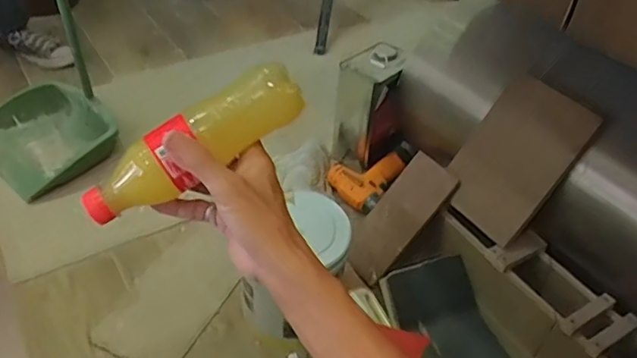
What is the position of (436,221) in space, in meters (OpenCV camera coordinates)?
(0.210, 0.076, 0.975)

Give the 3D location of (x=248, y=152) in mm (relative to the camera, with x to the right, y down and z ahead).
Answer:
(-57, -21, 442)

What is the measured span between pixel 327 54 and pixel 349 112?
422mm

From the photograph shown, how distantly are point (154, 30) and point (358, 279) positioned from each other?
1012mm

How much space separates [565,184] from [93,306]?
2.656 feet

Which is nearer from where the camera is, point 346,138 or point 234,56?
point 346,138

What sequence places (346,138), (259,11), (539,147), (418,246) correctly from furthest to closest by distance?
(259,11), (346,138), (418,246), (539,147)

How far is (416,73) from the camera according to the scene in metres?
1.121

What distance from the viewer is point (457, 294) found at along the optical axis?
0.957m

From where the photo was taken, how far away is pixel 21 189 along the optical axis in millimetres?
1118

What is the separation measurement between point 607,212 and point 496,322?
0.838 feet

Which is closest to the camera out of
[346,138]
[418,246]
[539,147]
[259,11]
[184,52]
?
[539,147]

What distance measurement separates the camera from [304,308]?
40.1cm

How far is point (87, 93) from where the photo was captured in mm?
1193

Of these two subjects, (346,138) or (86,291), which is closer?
(86,291)

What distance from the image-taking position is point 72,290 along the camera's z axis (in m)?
0.947

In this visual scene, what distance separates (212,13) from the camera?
169.3 cm

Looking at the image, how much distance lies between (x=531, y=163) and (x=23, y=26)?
1.305 metres

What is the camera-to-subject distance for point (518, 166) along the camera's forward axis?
0.915 meters

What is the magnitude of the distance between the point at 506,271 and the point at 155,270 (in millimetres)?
597

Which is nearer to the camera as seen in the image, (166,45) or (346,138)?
(346,138)

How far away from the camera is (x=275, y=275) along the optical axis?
40.7 cm

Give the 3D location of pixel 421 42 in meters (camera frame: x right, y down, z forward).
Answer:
(0.207, -0.274, 1.105)
